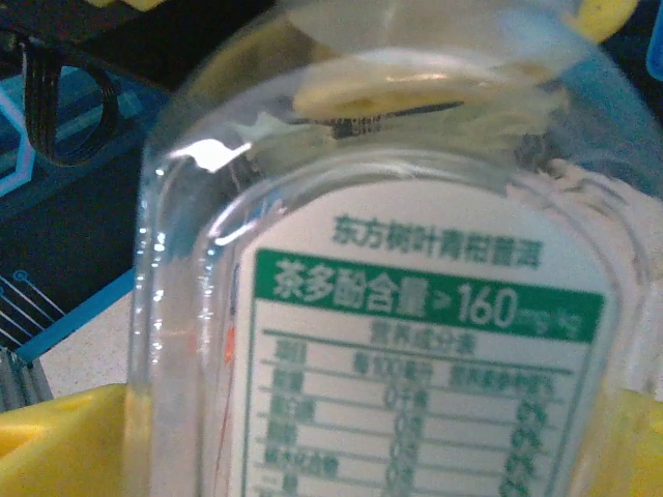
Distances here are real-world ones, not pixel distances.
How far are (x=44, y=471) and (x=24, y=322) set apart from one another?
722mm

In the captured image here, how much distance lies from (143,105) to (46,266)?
29.4 centimetres

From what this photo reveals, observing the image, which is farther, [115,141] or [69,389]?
[115,141]

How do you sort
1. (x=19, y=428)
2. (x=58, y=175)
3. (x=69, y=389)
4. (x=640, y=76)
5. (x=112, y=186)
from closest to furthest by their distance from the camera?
(x=19, y=428)
(x=640, y=76)
(x=69, y=389)
(x=58, y=175)
(x=112, y=186)

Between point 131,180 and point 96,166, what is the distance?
55mm

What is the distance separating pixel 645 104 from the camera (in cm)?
46.6

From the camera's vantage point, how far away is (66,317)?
66.7 centimetres

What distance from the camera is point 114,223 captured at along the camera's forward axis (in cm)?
66.9

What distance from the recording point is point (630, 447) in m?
0.067

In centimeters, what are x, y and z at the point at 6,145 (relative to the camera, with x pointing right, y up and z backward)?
(-43.8, 14.4, -53.9)

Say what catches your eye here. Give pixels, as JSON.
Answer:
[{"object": "green-label bottle", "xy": [425, 311]}]

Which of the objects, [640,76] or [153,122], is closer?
[640,76]

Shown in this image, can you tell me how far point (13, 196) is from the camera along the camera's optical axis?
1.850 ft

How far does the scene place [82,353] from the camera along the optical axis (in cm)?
57.5

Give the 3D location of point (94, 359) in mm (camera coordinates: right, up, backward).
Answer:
(-331, -149, -558)

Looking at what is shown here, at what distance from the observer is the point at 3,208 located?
0.561m

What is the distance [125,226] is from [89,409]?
0.683m

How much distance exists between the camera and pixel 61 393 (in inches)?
20.81
